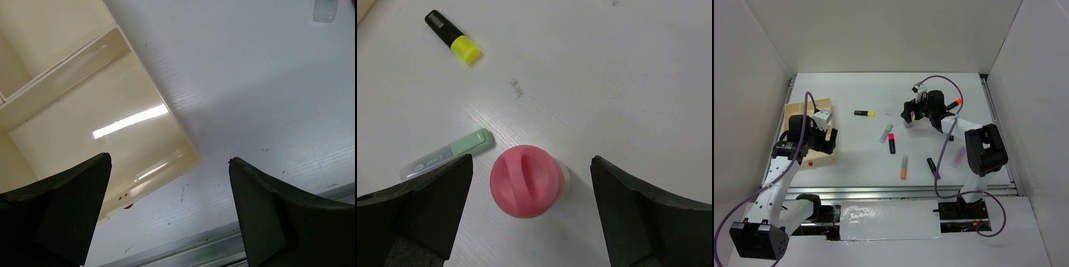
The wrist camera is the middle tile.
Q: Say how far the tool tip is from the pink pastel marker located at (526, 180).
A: 3.4 centimetres
